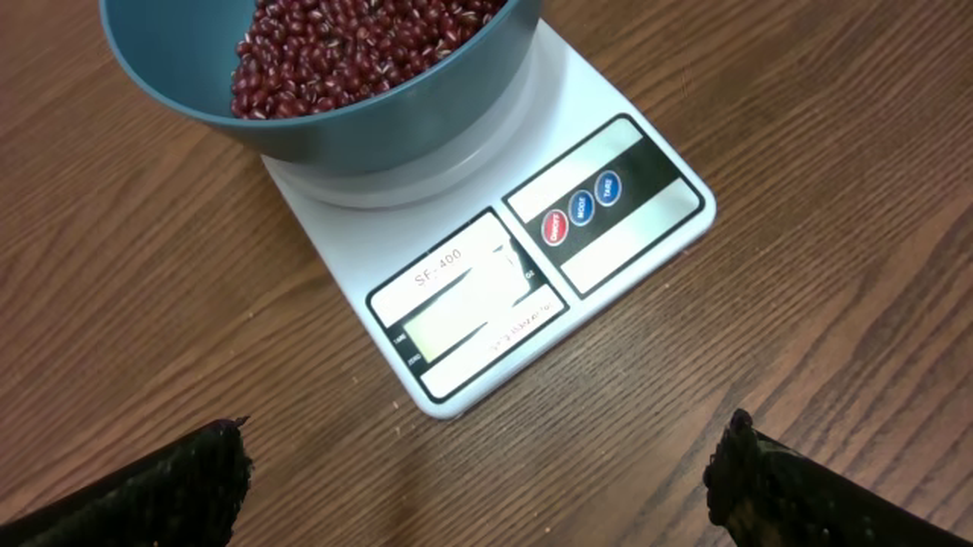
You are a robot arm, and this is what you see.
**Tell me how much farther the gripper must advance to line up with the round blue bowl located at (174, 37). Measure in centimetres. No need to be exact. Just the number.**
15

**how far forward along the approach axis is the scale located at (484, 243) relative to the finger tips
Measure in centimetres. No need to be exact. Just the number.**
12

**What lateral and vertical jog brings the TCP onto the line toward the round blue bowl located at (174, 37)? Measure in centimetres. No need to be exact.**
13 to the left, 7 up

